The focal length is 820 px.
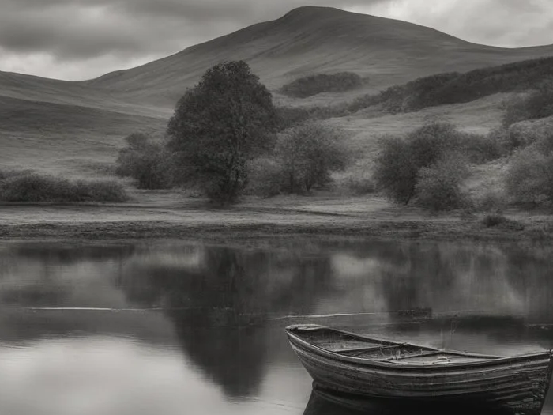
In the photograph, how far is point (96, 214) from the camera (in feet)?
232

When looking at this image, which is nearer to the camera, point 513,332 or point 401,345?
point 401,345

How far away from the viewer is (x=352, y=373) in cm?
1983

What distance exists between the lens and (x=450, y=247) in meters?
55.6

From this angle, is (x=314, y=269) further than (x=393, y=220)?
No

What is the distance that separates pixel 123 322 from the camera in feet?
103

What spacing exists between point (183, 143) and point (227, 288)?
40641 millimetres

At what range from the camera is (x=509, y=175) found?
73.7 metres

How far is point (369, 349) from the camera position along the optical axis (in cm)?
2184

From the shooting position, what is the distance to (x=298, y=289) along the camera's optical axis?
39054 millimetres

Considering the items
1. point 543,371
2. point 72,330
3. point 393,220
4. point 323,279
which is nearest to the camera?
point 543,371

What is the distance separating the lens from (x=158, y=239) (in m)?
58.6

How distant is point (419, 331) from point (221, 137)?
162ft

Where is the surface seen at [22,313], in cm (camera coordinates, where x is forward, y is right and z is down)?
(3213, -1008, 422)

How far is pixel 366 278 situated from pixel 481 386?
2369 centimetres

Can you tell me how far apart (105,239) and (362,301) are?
89.6ft

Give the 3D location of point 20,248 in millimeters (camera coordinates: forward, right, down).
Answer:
(52449, -16641, 2683)

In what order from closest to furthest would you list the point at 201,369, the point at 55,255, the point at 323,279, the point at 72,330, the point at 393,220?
the point at 201,369, the point at 72,330, the point at 323,279, the point at 55,255, the point at 393,220

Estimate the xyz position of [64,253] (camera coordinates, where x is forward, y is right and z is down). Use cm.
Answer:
(5103, -1334, 289)

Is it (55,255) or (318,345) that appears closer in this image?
(318,345)

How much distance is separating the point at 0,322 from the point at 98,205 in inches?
1867

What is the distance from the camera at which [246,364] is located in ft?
82.8

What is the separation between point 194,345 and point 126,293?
1042cm
